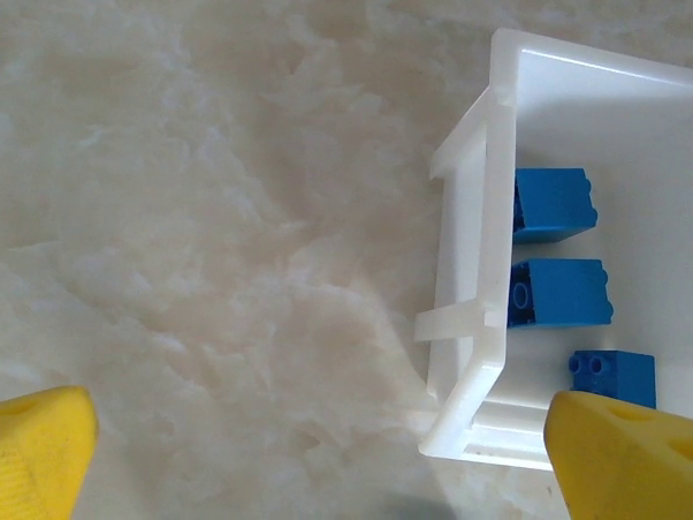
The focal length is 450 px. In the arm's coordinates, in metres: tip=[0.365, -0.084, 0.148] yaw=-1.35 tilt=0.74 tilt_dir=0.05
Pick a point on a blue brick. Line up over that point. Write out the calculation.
Blue brick: pixel (553, 292)
Spot straight below the gripper: (276, 389)
Offset right in the picture ≈ 0.127 m
Offset up in the picture ≈ 0.045 m
Picture right, in the arm's axes = (cos(yaw), sin(yaw)) = (cos(-1.35), sin(-1.35)) = (0.219, -0.976)
Picture up, in the arm's axes = (-sin(yaw), cos(yaw)) = (0.976, 0.219)
Move = offset right * picture right + offset up * picture up = 0.127 * (0.219, -0.976) + 0.045 * (0.976, 0.219) = (0.072, -0.114) m
Target = tip + move = (0.365, -0.084) + (0.072, -0.114) = (0.437, -0.198) m
Distance to move = sqrt(0.072^2 + (-0.114)^2) = 0.135 m
Already lined up (within 0.02 m)? 0.135 >= 0.02, so no
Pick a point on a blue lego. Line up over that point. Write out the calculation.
Blue lego: pixel (619, 375)
Spot straight below the gripper: (276, 389)
Offset right in the picture ≈ 0.155 m
Offset up in the picture ≈ 0.007 m
Picture right, in the arm's axes = (cos(yaw), sin(yaw)) = (cos(-1.35), sin(-1.35)) = (0.219, -0.976)
Picture up, in the arm's axes = (-sin(yaw), cos(yaw)) = (0.976, 0.219)
Move = offset right * picture right + offset up * picture up = 0.155 * (0.219, -0.976) + 0.007 * (0.976, 0.219) = (0.041, -0.150) m
Target = tip + move = (0.365, -0.084) + (0.041, -0.150) = (0.406, -0.234) m
Distance to move = sqrt(0.041^2 + (-0.150)^2) = 0.156 m
Already lined up (within 0.02 m)? 0.156 >= 0.02, so no
